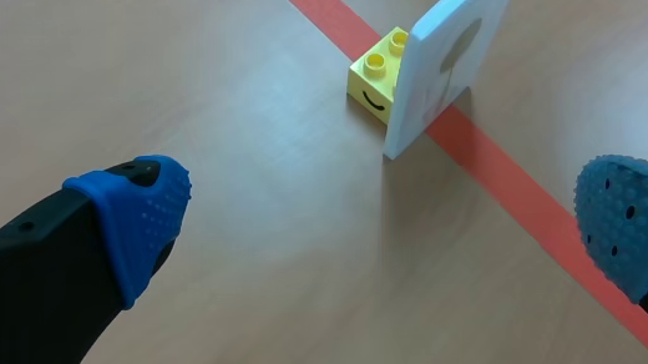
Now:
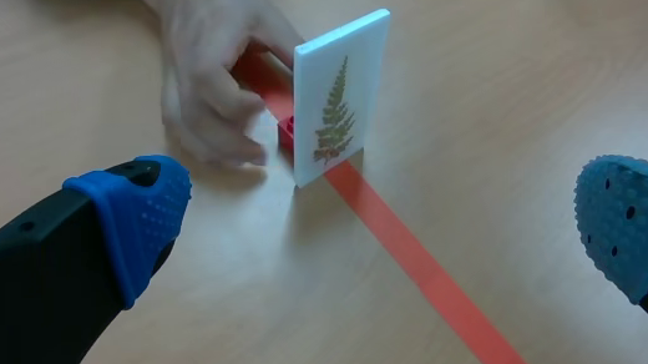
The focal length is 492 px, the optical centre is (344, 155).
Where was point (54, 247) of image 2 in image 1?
on the gripper
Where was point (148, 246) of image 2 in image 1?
on the gripper
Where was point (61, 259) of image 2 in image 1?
on the gripper
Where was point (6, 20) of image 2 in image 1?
out of view
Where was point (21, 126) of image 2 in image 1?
out of view
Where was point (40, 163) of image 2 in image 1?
out of view
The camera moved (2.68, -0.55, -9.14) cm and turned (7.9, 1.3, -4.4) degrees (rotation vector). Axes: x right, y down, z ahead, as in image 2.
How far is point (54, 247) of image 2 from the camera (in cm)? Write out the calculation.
In image 1: it moves with the camera, so can't triangulate
Estimated depth ~ 7.6 cm
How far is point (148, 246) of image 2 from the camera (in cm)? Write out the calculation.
In image 1: it moves with the camera, so can't triangulate
Estimated depth ~ 9.9 cm
